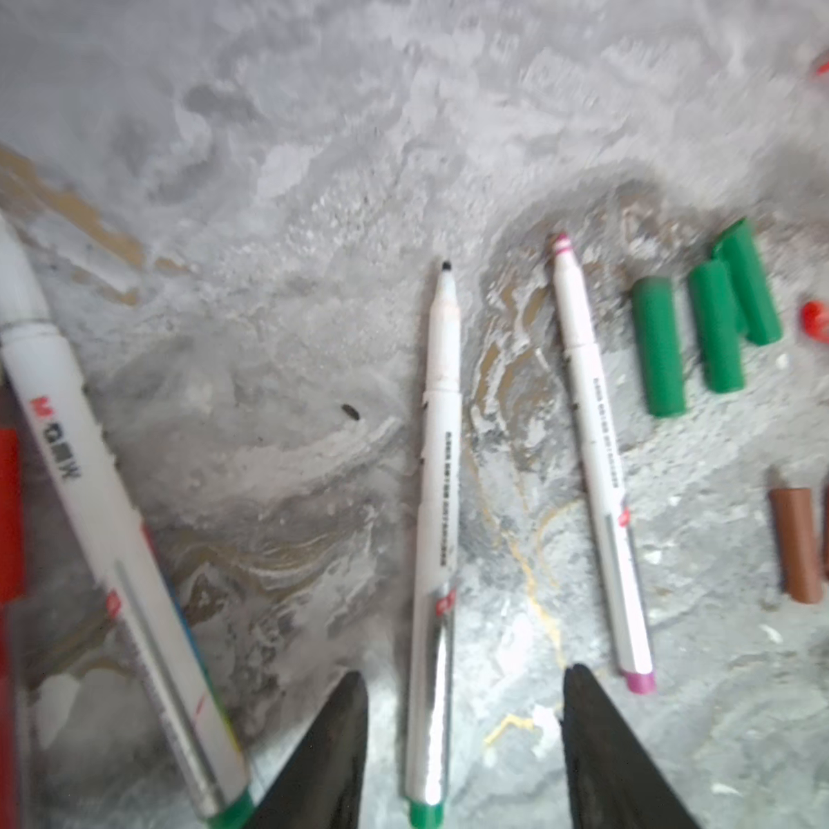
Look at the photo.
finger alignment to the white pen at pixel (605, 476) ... 40 millimetres to the right / 15 millimetres up
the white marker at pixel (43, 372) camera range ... 85 millimetres
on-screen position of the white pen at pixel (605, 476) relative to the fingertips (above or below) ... above
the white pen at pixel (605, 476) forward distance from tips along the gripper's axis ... 50 millimetres
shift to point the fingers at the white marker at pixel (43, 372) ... 77 millimetres to the left / 58 millimetres up
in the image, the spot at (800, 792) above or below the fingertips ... below
